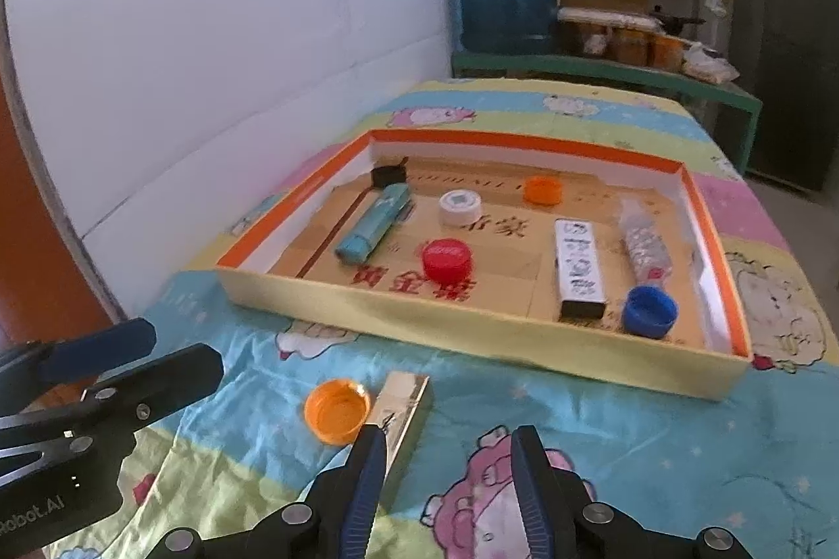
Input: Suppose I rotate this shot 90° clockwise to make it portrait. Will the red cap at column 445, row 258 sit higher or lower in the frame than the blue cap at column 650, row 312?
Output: higher
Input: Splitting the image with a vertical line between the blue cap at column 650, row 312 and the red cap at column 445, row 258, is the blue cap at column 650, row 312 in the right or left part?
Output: right
